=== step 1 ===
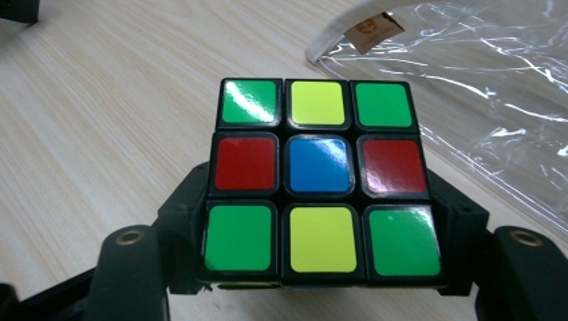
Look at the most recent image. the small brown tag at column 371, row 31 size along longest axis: 2.7 centimeters
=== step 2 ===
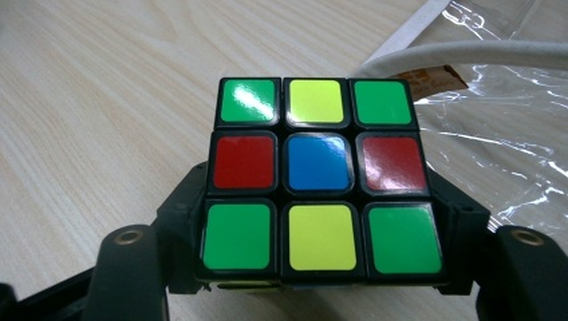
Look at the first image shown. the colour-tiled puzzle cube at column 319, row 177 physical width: 4.8 centimeters
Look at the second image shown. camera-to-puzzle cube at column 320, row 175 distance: 6.3 centimeters
